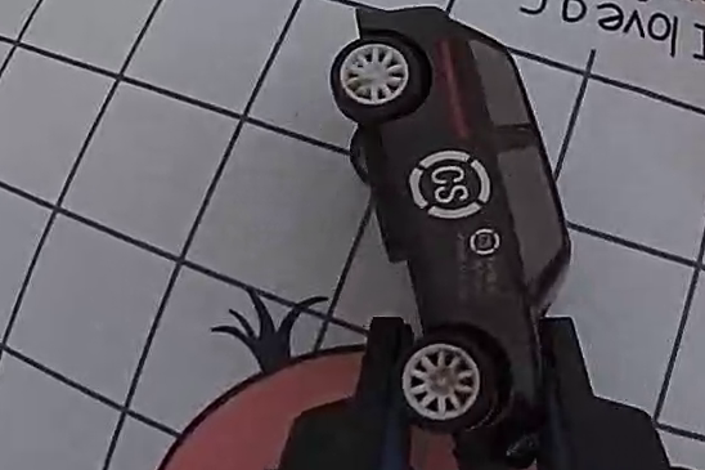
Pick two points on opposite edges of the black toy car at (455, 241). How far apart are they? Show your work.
True size ≈ 2.6 cm
Edges: (390, 257), (563, 217)
Apparent size = √((563 - 390)² + (257 - 217)²) = 178 px
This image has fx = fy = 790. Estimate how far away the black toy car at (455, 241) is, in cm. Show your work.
Distance from the camera = focal length · true size / apparent size = 790 · 2.6 / 178 = 11.5 cm
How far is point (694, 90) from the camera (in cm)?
15.6
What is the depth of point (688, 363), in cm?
13.8
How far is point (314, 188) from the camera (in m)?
0.150
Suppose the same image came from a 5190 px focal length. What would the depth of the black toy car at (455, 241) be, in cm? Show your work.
Distance from the camera = focal length · true size / apparent size = 5190 · 2.6 / 178 = 75.8 cm
